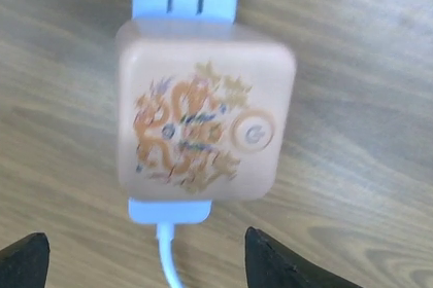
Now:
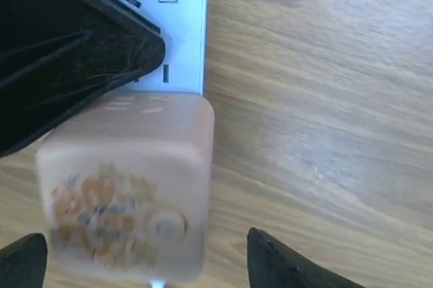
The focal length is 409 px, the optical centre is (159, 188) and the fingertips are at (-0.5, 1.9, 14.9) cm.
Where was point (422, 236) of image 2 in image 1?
out of view
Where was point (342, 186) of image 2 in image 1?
[349, 137]
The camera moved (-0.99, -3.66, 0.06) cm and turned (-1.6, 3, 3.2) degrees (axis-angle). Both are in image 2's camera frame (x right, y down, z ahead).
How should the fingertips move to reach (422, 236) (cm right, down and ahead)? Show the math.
Match in image 1: out of view, so can't triangulate
Depth ≈ 22.3 cm
Right of the camera ≈ 14.5 cm
Down from the camera ≈ 2.7 cm
From the fingertips = (right, down, depth) - fingertips = (14.5, 2.7, 22.3) - (-0.5, 1.9, 14.9) = (15.0, 0.8, 7.4) cm
Would the fingertips close on that exact spot? no
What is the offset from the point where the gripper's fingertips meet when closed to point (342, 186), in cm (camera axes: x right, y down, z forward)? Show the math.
Match in image 1: (349, 137)
Lens distortion: small
Corrected for the turn = (349, 137) rotated by (1.6, -3, -3.2) degrees = (321, 117)
Parallax in y = 117 - 186 = -69 px
Pixels from centre = 117 - 188 = -71 px
Depth = (focal length · move down - pixels from centre · move ahead) / parallax = (409 · (-3.66) - (-71) · 0.06) / (-69) = (-1496.94 - (-4.26)) / (-69) = -1492.68 / (-69) = 21.6 cm
Right of the camera = (x - centre x) · depth / focal length = (342 - 159) · 21.6 / 409 = 9.7 cm
Down from the camera = (y - centre y) · depth / focal length = (186 - 188) · 21.6 / 409 = -0.1 cm
From the fingertips = (right, down, depth) - fingertips = (9.7, -0.1, 21.6) - (-0.5, 1.9, 14.9) = (10.2, -2.0, 6.7) cm
Would the fingertips close on that exact spot? no
